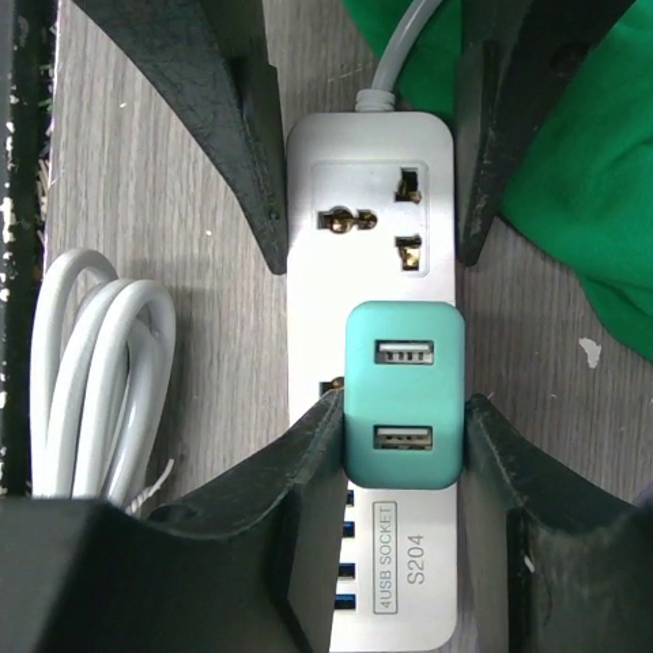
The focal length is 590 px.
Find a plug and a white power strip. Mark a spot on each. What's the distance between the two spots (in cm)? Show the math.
Plug: pixel (403, 407), depth ≈ 12.4 cm
White power strip: pixel (372, 159), depth ≈ 16.8 cm
Difference across the image ≈ 6.6 cm
Depth difference = 16.8 − 12.4 = 4.4 cm
Distance = √(difference across the image² + depth difference²) = √(6.6² + 4.4²) = 7.9 cm
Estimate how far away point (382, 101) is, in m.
0.18
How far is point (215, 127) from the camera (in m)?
0.12
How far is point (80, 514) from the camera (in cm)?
3.9
